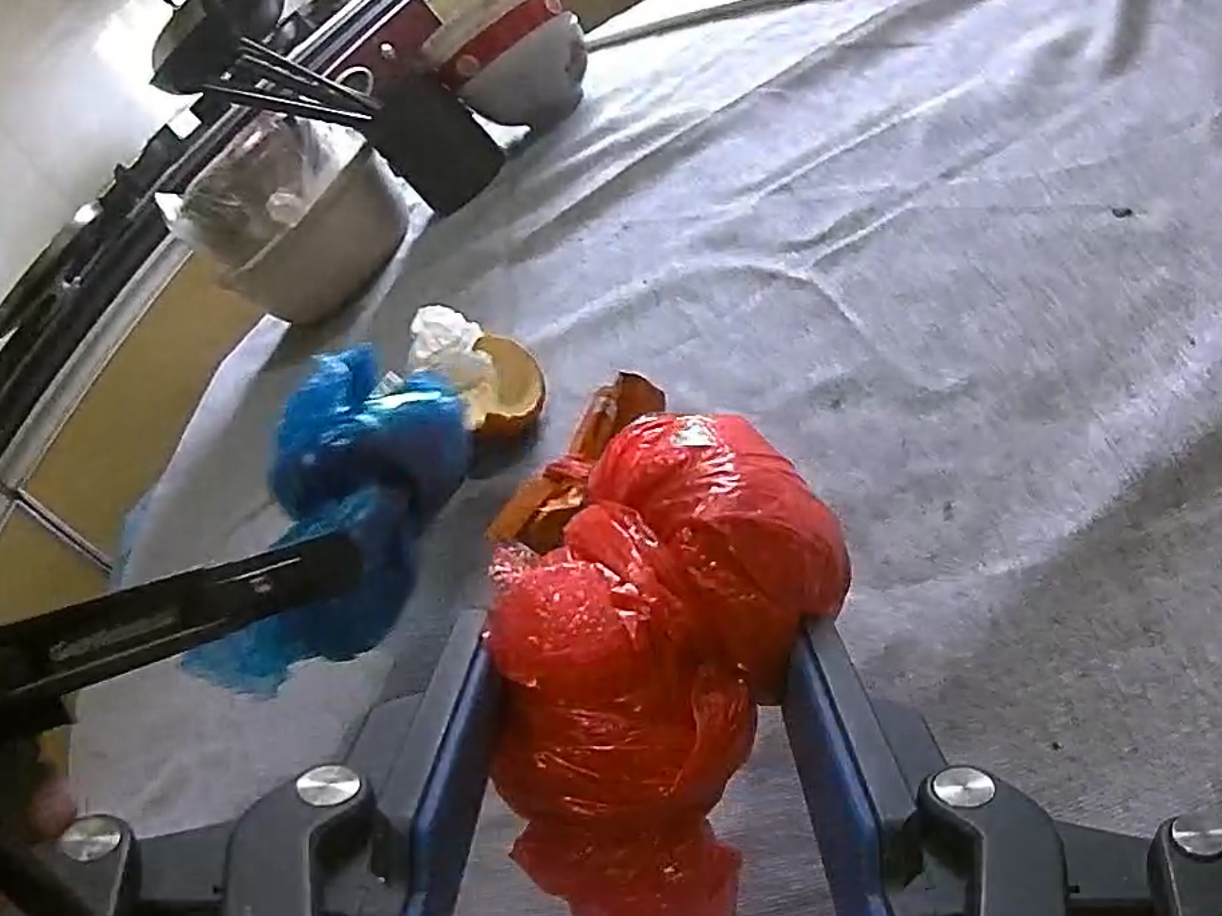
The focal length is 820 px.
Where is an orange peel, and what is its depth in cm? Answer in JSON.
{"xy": [507, 388], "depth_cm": 34.6}
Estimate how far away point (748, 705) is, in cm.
11.2
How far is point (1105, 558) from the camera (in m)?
0.17
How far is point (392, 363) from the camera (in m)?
0.48
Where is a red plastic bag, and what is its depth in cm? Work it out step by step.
Location: (661, 579)
Edge pixels: (489, 617), (757, 709)
Size in pixels = √((757 - 489)² + (709 - 617)²) = 283 px
Actual size ≈ 4.0 cm
Depth = focal length × actual size / size in pixels = 820 × 4.0 / 283 = 11.6 cm
